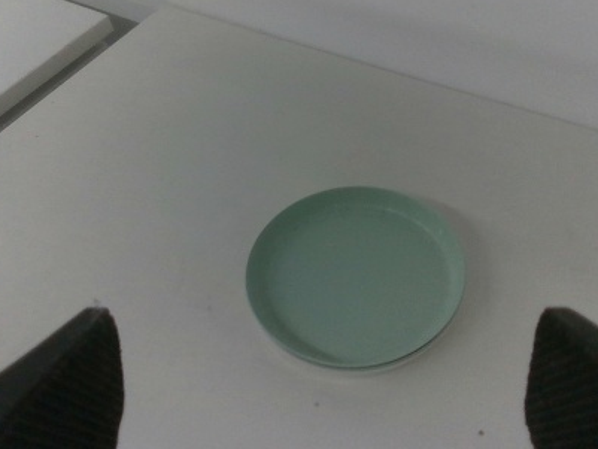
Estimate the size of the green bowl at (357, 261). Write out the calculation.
Real size ≈ 18.3 cm
Edge pixels: (246, 277), (463, 277)
Apparent size = 463 - 246 = 217 px
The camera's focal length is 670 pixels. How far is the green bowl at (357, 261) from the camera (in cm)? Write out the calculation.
Distance = focal length × real size / apparent size = 670 × 18.3 / 217 = 56.5 cm
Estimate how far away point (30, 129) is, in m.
0.799
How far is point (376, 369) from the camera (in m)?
0.520
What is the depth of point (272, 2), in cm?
82.6
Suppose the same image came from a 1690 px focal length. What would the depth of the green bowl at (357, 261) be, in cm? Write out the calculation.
Distance = focal length × real size / apparent size = 1690 × 18.3 / 217 = 142.5 cm
